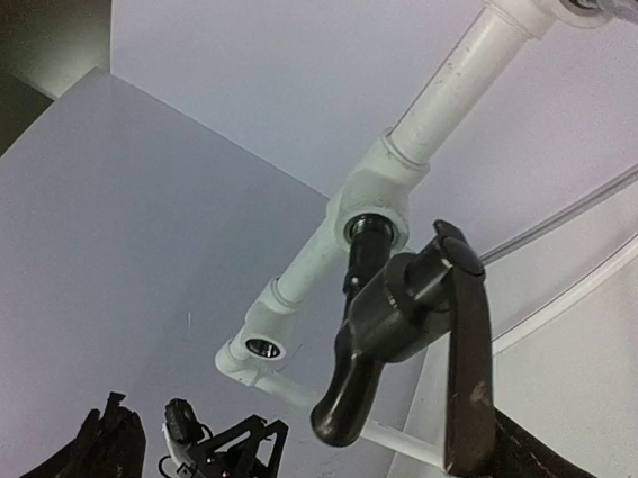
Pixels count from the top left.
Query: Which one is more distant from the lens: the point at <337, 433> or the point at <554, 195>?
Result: The point at <554, 195>.
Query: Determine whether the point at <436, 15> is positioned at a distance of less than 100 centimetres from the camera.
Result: Yep.
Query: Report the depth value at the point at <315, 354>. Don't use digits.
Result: Seventy centimetres.
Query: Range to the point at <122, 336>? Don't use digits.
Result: Fifty-seven centimetres.
